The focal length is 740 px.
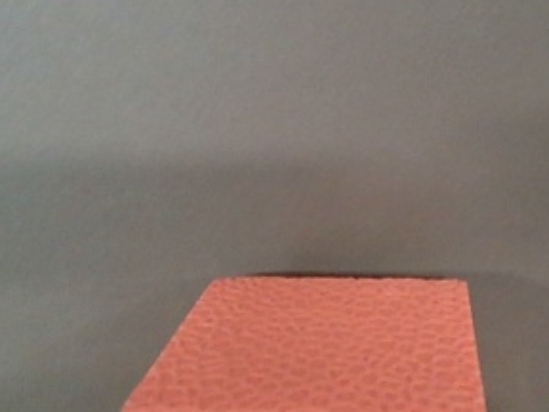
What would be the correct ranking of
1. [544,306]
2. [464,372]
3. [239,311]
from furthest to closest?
[544,306], [239,311], [464,372]

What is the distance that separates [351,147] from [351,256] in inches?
1.06

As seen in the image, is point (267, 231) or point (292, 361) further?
point (267, 231)

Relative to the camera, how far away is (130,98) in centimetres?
18.2

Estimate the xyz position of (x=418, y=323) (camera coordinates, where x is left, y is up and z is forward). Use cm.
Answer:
(-2.9, -2.4, 14.7)

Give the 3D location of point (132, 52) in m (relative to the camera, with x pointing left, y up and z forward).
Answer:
(0.033, 0.036, 0.179)

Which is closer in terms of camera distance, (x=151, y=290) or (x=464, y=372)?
(x=464, y=372)

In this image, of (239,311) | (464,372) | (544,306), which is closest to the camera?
(464,372)

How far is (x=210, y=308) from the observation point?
0.161m

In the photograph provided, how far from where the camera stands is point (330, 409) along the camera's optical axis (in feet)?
0.385

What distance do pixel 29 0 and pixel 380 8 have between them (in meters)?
0.082

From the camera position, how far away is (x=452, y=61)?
16.8 cm

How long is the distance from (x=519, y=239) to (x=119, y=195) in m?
0.099

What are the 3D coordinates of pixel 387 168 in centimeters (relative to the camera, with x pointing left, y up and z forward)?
(-2.7, 0.9, 17.6)

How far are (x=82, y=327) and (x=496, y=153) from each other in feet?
0.371

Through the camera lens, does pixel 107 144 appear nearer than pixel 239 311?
No

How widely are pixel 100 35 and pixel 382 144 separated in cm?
7.1

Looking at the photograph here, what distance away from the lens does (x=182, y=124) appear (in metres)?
0.181

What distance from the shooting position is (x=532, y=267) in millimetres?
176

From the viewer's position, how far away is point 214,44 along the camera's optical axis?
0.578 ft

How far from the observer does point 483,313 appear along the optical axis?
7.10 inches

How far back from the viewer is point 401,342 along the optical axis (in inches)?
5.49

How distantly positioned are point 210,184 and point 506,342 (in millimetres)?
83
